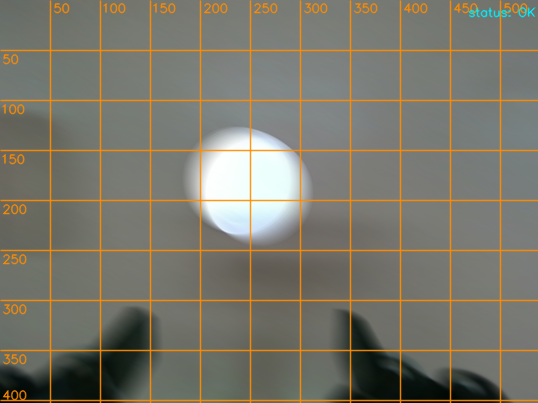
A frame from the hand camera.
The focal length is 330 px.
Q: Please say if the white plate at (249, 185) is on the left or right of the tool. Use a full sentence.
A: To center on the white plate at (249, 185), the arm must translate left.
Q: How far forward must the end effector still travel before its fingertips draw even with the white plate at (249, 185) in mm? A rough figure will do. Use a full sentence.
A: The along-axis distance from the fingertips to the white plate at (249, 185) works out to 414 mm.
